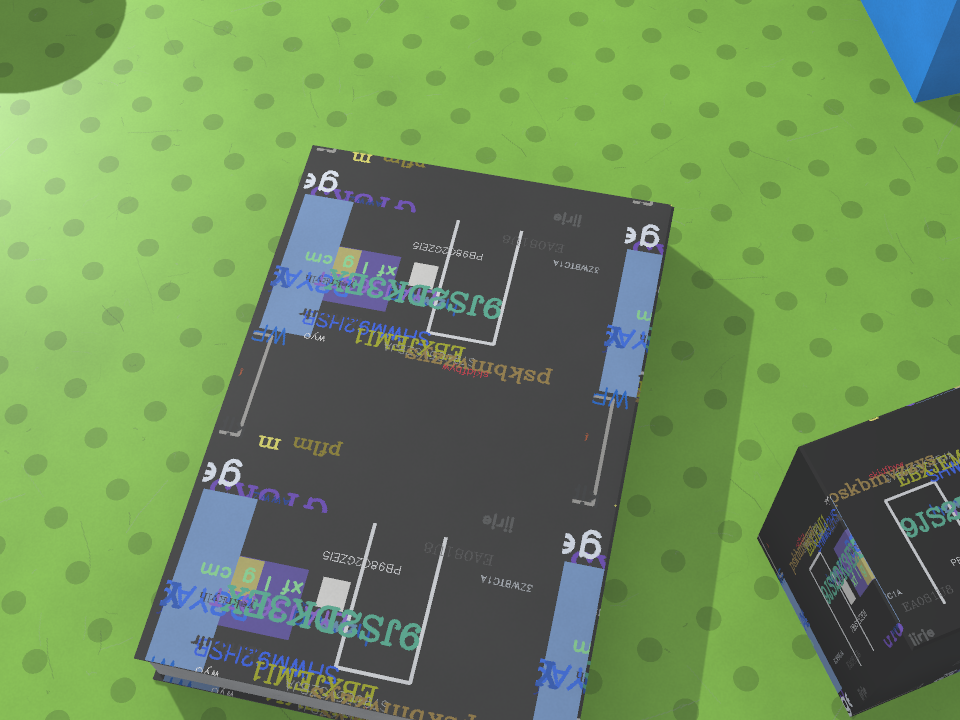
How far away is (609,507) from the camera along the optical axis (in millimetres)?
417

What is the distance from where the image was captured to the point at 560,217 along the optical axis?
0.47 m

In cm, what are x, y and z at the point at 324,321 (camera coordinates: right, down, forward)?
(-5.3, -1.3, 45.2)

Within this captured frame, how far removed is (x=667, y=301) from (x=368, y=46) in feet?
0.55

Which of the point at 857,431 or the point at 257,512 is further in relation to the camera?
the point at 257,512

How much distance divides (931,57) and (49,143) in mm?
341

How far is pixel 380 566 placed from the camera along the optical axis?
1.344ft

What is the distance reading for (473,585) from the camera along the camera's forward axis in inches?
15.99

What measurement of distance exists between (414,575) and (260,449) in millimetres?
67

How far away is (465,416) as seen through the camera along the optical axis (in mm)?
434

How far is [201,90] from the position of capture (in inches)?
20.98

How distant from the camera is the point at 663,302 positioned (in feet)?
1.58

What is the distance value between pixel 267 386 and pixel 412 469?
0.189 ft

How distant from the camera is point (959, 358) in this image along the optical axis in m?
0.47

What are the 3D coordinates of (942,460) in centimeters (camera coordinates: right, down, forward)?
(12.9, 2.8, 37.0)

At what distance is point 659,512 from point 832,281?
113 mm

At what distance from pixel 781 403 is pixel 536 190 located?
0.12 meters

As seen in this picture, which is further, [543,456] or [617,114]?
[617,114]

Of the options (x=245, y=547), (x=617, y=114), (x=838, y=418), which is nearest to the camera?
(x=245, y=547)

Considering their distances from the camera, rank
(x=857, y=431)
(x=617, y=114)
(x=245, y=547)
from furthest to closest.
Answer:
(x=617, y=114) → (x=245, y=547) → (x=857, y=431)

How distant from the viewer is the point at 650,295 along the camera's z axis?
1.489 feet

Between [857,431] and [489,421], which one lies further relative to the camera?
[489,421]

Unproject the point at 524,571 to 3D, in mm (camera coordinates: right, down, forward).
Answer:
(14, 65, 408)
